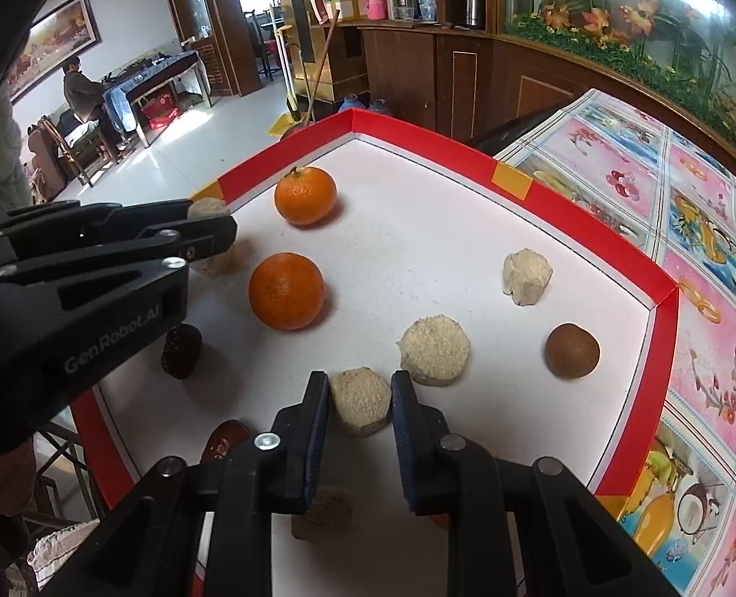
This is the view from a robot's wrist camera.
Input: Tell me the distance between pixel 166,372 and pixel 95,290.
(a) 13.4 cm (b) 8.0 cm
Output: b
Input: Looking at this photo, what's the depth of pixel 95,290?
(a) 5.8 cm (b) 2.9 cm (c) 1.5 cm
Output: a
Input: Given pixel 166,372 and pixel 159,95, return the one closer to the camera.
(a) pixel 166,372 (b) pixel 159,95
Output: a
Input: how much farther is pixel 100,398 compared to pixel 364,539
I need it in centimetres.
Output: 2.8 cm
